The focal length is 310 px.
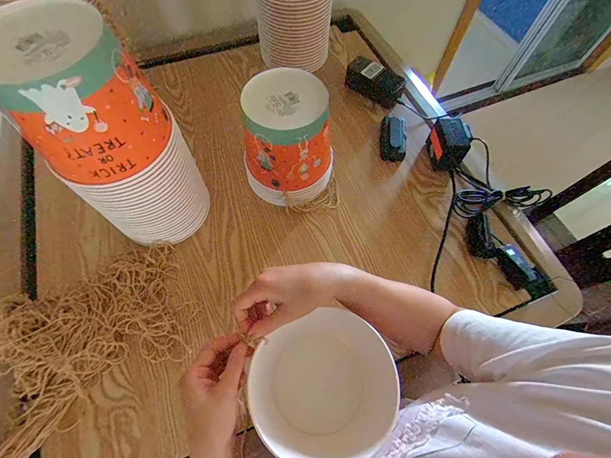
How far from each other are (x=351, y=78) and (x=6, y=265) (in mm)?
790

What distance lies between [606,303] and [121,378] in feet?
4.047

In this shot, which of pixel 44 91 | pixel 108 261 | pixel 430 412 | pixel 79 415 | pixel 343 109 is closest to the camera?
pixel 44 91

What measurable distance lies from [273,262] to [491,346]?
0.337 metres

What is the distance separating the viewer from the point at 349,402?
1.476 feet

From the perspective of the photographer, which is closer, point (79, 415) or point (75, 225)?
point (79, 415)

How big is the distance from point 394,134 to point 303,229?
0.280 m

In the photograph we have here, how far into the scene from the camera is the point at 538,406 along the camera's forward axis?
0.832ft

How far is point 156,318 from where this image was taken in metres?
0.477

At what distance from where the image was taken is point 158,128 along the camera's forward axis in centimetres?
38.3

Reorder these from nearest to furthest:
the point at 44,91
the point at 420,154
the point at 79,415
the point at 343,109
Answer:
the point at 44,91
the point at 79,415
the point at 420,154
the point at 343,109

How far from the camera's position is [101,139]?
0.330 meters

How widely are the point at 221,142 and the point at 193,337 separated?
15.62 inches

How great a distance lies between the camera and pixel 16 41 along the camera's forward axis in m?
0.297

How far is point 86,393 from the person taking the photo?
433mm

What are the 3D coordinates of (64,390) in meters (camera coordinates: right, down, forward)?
(-0.336, 0.225, 0.426)

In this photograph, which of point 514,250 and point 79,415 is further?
point 514,250

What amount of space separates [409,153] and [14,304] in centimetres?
74.8

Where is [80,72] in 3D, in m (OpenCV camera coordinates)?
(-0.209, -0.146, 0.286)

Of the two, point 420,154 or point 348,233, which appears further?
point 420,154

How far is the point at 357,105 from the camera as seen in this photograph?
0.711 meters

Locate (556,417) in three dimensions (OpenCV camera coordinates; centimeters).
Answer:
(19.2, 14.4, 23.6)

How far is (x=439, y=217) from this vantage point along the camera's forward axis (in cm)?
57.7
